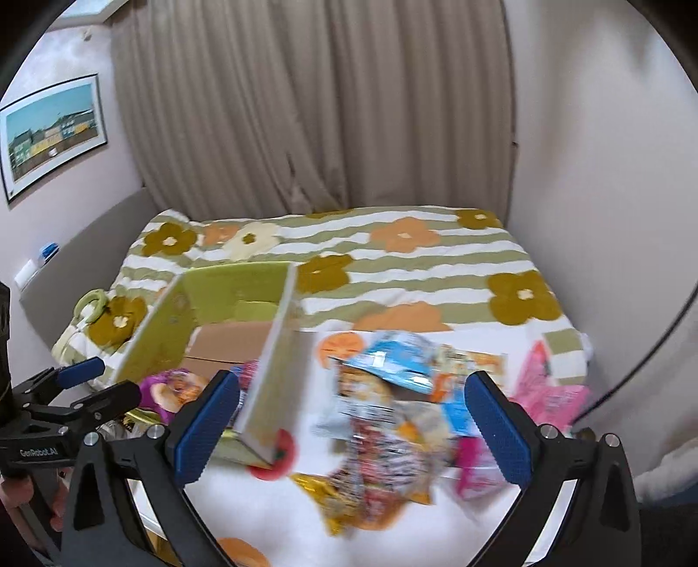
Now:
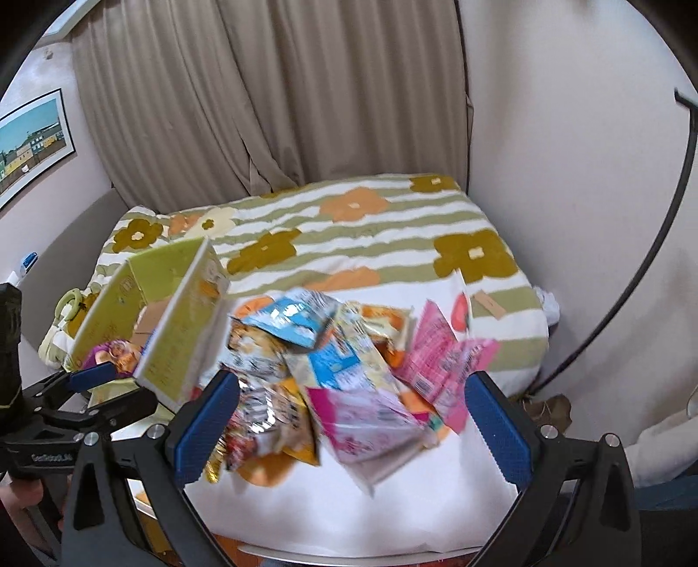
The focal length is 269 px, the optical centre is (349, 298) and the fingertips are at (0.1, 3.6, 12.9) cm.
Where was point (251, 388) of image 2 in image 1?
[388, 441]
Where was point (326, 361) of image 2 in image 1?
[460, 410]
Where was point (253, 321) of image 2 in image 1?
[360, 365]
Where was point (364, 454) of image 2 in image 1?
[487, 489]
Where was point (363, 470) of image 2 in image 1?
[479, 504]
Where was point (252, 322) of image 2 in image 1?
[359, 366]
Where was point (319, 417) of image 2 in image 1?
[464, 463]
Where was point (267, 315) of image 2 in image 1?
[374, 359]
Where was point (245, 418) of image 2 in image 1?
[383, 471]
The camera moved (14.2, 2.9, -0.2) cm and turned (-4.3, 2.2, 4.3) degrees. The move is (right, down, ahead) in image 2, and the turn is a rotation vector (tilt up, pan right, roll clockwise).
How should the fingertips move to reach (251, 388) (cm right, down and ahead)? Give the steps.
Same point in image 1: (388, 441)
Lens distortion: too large to triangulate
Depth ≈ 25.4 cm
Right of the camera ≈ -10.2 cm
Down from the camera ≈ 9.4 cm
From the fingertips = (right, down, depth) − fingertips = (-10.2, 9.4, 25.4) − (0.1, 3.6, 12.9) = (-10.3, 5.8, 12.5) cm
Between the fingers? no
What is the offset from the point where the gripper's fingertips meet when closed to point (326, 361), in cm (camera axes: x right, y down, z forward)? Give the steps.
Same point in image 1: (460, 410)
Lens distortion: too large to triangulate
Depth ≈ 27.0 cm
Right of the camera ≈ -2.4 cm
Down from the camera ≈ 6.5 cm
From the fingertips = (right, down, depth) − fingertips = (-2.4, 6.5, 27.0) − (0.1, 3.6, 12.9) = (-2.5, 2.9, 14.1) cm
Between the fingers? no
